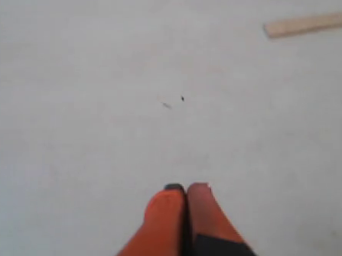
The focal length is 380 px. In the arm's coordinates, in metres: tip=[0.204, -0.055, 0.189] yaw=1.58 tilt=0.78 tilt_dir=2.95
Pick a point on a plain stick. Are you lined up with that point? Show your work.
Plain stick: at (309, 24)
Going straight down, the gripper lands at: (136, 246)
Offset right in the image ≈ 0.183 m
Offset up in the image ≈ 0.240 m
Image right, in the arm's axes = (cos(yaw), sin(yaw)) = (cos(1.58), sin(1.58)) = (-0.009, 1.000)
Image up, in the arm's axes = (-sin(yaw), cos(yaw)) = (-1.000, -0.009)
Move = offset right * image right + offset up * image up = 0.183 * (-0.009, 1.000) + 0.240 * (-1.000, -0.009) = (-0.242, 0.181) m
Goal = tip + move = (0.204, -0.055) + (-0.242, 0.181) = (-0.038, 0.126) m
Distance to move = sqrt((-0.242)^2 + 0.181^2) = 0.302 m
Lined up (within 0.02 m)? 0.302 >= 0.02, so no
